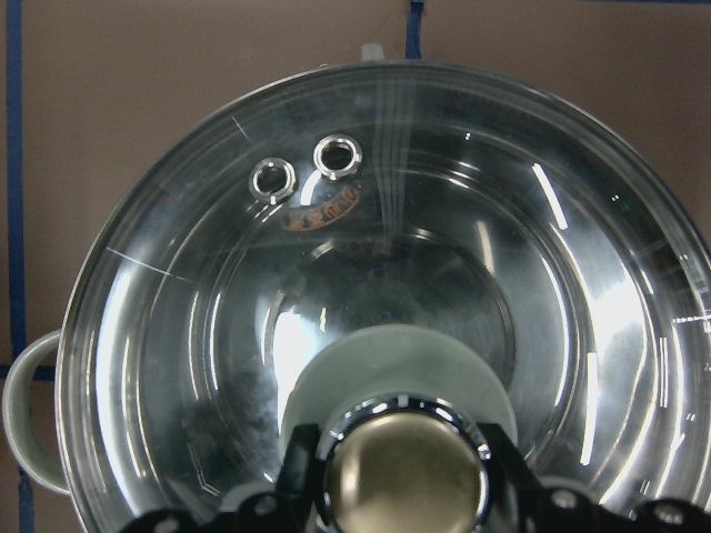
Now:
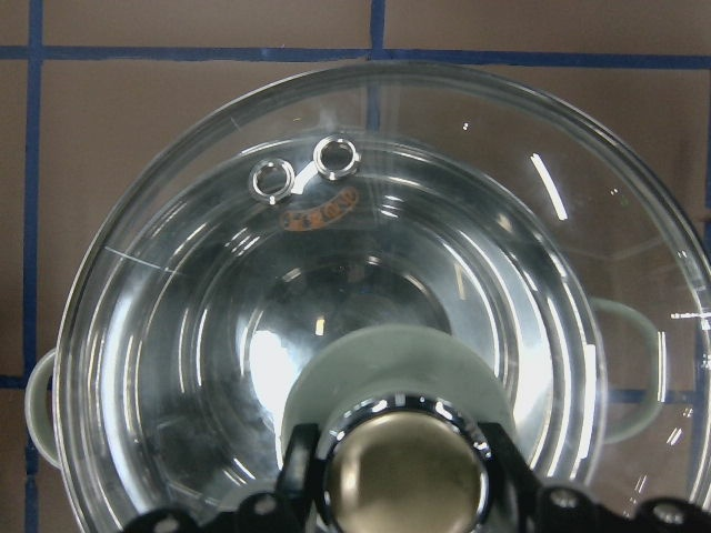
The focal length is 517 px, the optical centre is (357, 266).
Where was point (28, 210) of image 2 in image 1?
[11, 173]
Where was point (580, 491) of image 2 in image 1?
on the gripper
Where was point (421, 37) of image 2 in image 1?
out of view
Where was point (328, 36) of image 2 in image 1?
out of view
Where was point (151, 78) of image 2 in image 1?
[151, 16]
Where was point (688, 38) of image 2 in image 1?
out of view
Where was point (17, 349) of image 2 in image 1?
[4, 333]
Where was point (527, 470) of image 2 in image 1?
on the gripper
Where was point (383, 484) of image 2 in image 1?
moved
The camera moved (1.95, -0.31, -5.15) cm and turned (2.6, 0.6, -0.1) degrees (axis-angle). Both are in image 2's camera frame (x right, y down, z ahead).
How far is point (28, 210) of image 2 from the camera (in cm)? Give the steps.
Same point in image 1: (11, 173)
Lens distortion: small
Corrected for the turn = (11, 173) rotated by (-2.6, -0.6, 0.1) degrees = (6, 196)
Shift in x = 6 - 28 = -22 px
Pixels from centre = 6 - 357 = -351 px
Depth = (focal length * move right - pixels from centre * move ahead) / shift = (517 * 1.95 - (-351) * (-5.15)) / (-22) = (1008.15 - 1807.65) / (-22) = -799.5 / (-22) = 36.3 cm
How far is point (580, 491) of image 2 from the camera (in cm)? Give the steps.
Same point in image 1: it moves with the camera, so can't triangulate
Depth by eye: about 11.4 cm
